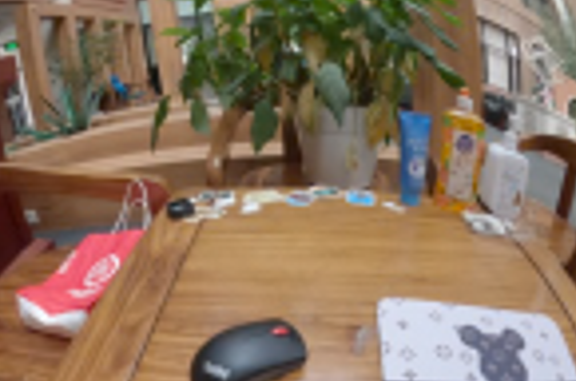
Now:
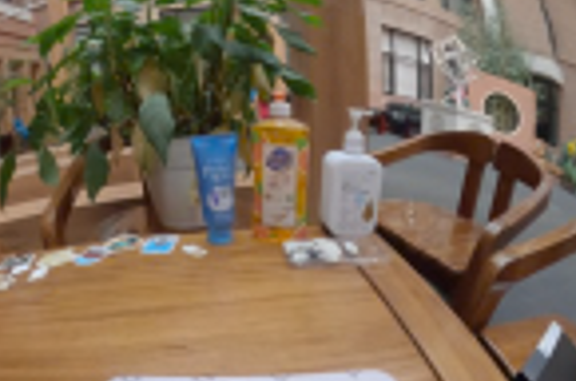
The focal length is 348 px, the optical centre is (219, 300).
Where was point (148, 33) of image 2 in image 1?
[307, 5]
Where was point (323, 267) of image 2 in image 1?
[495, 237]
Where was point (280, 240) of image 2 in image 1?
[457, 209]
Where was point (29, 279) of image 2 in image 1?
[243, 212]
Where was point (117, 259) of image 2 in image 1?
[326, 204]
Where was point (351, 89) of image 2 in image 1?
[468, 80]
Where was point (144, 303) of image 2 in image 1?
[376, 244]
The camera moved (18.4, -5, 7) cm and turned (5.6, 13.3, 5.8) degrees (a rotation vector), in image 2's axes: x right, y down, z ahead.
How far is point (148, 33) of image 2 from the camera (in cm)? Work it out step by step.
Match in image 1: (307, 5)
Lens distortion: too large to triangulate
Depth ≈ 69.0 cm
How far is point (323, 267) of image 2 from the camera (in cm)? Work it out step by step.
Match in image 1: (495, 237)
Lens distortion: too large to triangulate
Depth ≈ 44.3 cm
